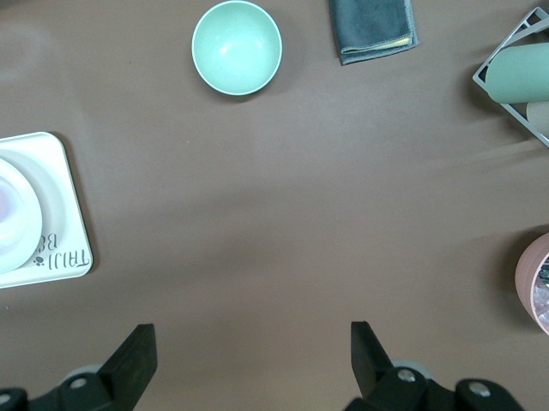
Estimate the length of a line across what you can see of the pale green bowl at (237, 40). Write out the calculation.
Physical span ~ 13.6 cm
Opposite edges: (191, 47), (281, 47)
Span in the image = 281 - 191 = 90 px
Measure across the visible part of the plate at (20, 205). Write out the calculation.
Physical span ~ 17.2 cm
Opposite edges: (21, 173), (21, 265)
Span in the image = 265 - 173 = 92 px
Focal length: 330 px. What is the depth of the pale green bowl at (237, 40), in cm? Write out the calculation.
Depth = focal length * physical span / span in the image = 330 * 13.6 / 90 = 49.9 cm
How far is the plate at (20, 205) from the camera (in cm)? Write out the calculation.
Depth = focal length * physical span / span in the image = 330 * 17.2 / 92 = 61.7 cm
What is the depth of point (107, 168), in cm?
58.3
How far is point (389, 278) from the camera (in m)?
0.595
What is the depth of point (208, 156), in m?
0.572
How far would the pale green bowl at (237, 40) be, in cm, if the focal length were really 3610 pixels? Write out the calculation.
Depth = focal length * physical span / span in the image = 3610 * 13.6 / 90 = 545.5 cm
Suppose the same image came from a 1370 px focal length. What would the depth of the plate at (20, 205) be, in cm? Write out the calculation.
Depth = focal length * physical span / span in the image = 1370 * 17.2 / 92 = 256.1 cm
